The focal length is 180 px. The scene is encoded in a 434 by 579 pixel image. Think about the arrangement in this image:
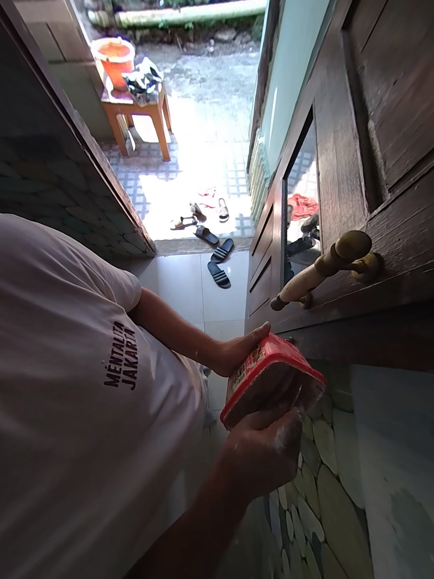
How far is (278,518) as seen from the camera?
74.2cm

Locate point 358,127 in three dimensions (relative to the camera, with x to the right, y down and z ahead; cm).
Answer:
(24.8, -28.4, 32.4)

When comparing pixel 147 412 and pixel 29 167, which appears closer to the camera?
pixel 147 412

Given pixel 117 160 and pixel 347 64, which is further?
pixel 117 160

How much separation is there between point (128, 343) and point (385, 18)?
65.5cm

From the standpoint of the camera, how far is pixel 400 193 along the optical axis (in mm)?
228

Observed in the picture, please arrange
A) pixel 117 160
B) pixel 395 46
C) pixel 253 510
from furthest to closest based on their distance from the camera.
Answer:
1. pixel 117 160
2. pixel 253 510
3. pixel 395 46

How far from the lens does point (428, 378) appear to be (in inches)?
10.86

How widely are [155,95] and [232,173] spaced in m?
0.835

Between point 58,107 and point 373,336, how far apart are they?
3.360ft

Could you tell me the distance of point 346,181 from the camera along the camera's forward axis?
1.107ft

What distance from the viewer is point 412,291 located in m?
0.195

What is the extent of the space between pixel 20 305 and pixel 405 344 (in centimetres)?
37.2

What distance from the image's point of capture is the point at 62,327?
0.546 ft

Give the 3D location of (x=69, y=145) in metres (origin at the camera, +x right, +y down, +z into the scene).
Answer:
(-0.542, -0.528, 0.677)

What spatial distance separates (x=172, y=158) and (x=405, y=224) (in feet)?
7.049

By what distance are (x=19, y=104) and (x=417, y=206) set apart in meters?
0.994

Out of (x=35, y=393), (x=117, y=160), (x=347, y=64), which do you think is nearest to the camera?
(x=35, y=393)

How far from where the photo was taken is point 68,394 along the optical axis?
15.3 cm

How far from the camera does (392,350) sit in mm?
216

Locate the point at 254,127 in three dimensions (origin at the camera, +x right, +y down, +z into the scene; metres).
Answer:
(0.301, -1.300, 1.484)

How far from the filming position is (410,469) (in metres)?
0.294

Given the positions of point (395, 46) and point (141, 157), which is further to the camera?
point (141, 157)
